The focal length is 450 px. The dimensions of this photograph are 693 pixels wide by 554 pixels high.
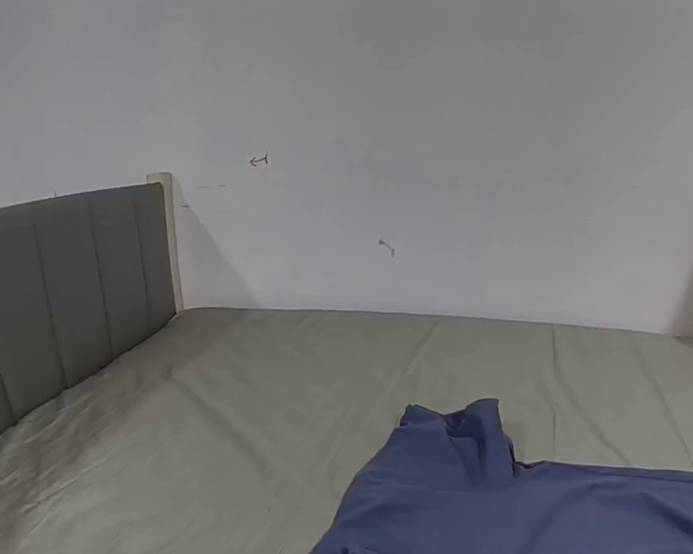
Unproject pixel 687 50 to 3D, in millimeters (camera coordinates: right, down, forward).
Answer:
(853, -667, 872)

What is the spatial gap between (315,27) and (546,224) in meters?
0.769

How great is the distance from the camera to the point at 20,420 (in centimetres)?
62.5

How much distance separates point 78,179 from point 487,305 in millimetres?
1268

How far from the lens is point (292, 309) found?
1.185 m

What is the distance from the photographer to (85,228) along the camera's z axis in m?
0.838

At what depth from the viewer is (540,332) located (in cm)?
100.3

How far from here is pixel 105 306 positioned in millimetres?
893

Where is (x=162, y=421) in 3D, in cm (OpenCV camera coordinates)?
(-28.8, 20.8, 62.6)

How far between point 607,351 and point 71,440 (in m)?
1.065

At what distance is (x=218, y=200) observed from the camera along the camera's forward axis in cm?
118.9

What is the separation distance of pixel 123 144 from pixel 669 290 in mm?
1594

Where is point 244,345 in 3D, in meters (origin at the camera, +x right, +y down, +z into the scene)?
(-0.220, 0.140, 0.934)

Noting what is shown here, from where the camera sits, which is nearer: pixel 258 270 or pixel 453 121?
pixel 453 121

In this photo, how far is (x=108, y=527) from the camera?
1.304 ft

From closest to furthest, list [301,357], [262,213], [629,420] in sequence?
[629,420]
[301,357]
[262,213]

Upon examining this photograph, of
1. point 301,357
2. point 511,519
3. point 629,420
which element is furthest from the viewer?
point 301,357

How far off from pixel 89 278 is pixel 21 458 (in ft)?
1.381

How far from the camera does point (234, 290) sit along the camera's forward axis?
4.052ft

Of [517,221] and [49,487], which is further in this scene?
[517,221]

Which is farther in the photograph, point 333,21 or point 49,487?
point 333,21

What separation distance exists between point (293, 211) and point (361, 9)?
55.6 centimetres

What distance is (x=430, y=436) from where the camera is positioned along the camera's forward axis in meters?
0.532
